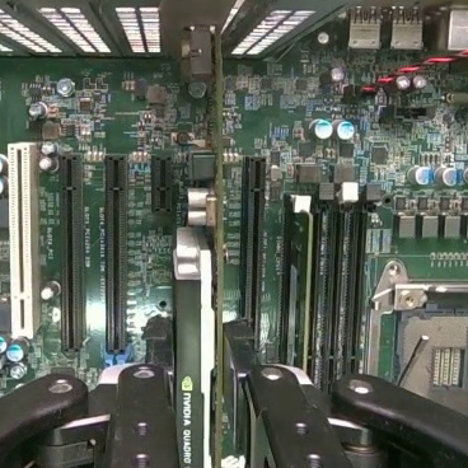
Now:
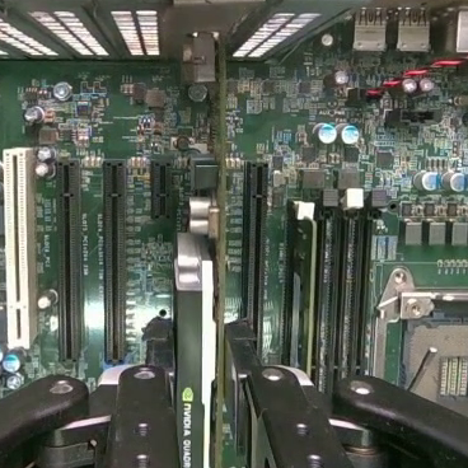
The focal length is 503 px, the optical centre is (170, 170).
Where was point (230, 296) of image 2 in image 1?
[229, 288]
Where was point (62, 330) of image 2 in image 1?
[65, 320]
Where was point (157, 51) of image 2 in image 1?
[158, 48]
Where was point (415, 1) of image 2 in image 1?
[408, 1]
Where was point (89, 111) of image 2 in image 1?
[91, 107]
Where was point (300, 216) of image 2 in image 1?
[297, 209]
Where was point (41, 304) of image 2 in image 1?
[44, 295]
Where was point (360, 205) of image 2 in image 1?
[355, 198]
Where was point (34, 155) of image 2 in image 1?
[38, 150]
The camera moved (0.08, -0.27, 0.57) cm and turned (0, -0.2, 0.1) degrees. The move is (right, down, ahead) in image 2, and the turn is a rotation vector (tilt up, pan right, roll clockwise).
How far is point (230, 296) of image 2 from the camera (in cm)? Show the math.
In image 1: (229, 288)
Lens distortion: small
Without the rotation = (229, 288) rotated by (0, 0.2, -0.1) degrees = (231, 288)
Parallax in y = 288 - 296 = -8 px, too small to triangulate
Depth ≈ 22.5 cm
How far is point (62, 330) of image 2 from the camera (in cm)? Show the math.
In image 1: (65, 320)
Lens distortion: small
Without the rotation = (65, 320) rotated by (0, 0.2, -0.1) degrees = (67, 320)
Parallax in y = 320 - 330 = -10 px
Pixels from centre = 320 - 170 = 150 px
Depth = (focal length · move down - pixels from centre · move ahead) / parallax = (503 · (-0.27) - 150 · 0.57) / (-10) = (-135.81 - 85.5) / (-10) = -221.31 / (-10) = 22.1 cm
